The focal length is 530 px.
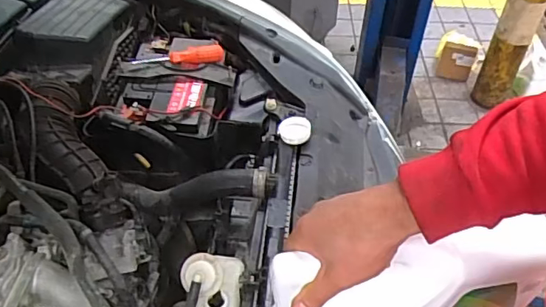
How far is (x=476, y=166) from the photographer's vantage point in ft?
1.275

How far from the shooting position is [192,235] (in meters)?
1.079

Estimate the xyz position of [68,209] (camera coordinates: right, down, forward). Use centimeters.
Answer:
(-27.1, 7.5, 70.0)

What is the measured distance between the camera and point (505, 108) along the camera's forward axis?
42.1 centimetres

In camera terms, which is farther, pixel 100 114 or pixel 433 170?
pixel 100 114

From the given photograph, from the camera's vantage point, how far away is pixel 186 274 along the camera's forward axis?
1.996ft

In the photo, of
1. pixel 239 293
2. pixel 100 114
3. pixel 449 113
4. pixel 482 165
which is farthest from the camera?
pixel 449 113

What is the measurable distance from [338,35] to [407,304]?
222.7 centimetres

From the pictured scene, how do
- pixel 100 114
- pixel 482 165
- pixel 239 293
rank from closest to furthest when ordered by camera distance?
pixel 482 165
pixel 239 293
pixel 100 114

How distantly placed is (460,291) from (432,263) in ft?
0.129

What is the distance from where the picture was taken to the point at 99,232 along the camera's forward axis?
0.750m

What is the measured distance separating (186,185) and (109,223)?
0.122 m

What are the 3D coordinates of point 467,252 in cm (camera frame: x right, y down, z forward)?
(18.1, 9.2, 49.0)

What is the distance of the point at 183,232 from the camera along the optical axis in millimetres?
1075

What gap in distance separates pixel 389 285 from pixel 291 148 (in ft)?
1.208

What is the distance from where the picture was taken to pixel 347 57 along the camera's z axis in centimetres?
243.6

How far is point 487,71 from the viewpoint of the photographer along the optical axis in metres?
2.082

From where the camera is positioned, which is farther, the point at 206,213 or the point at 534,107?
the point at 206,213

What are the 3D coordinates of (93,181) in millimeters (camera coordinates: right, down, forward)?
(-257, 40, 753)

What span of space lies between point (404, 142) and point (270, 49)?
119.9 cm

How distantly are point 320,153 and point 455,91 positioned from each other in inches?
64.11

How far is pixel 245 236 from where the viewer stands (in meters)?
0.826
